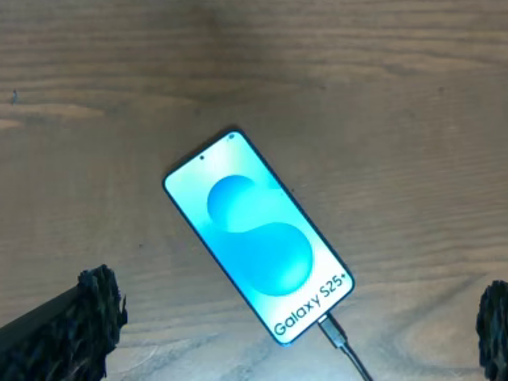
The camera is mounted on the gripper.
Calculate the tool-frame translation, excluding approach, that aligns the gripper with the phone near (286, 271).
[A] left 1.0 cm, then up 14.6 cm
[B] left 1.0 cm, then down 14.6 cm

[B]

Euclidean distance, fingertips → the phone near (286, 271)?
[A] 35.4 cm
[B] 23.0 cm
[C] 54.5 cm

[B]

